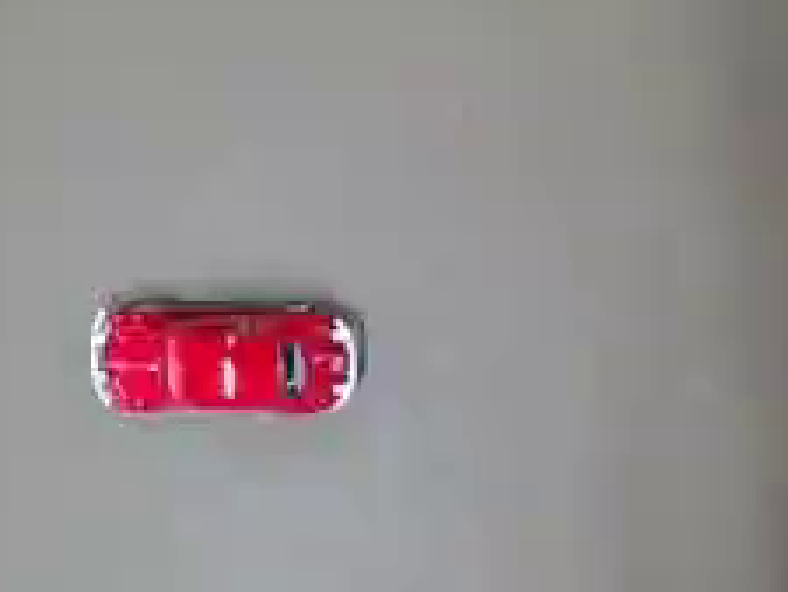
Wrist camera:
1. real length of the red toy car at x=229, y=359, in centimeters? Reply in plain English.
I'd put the red toy car at x=229, y=359 at 12.0 cm.
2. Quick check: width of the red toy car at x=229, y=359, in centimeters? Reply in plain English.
Close to 4.8 cm.
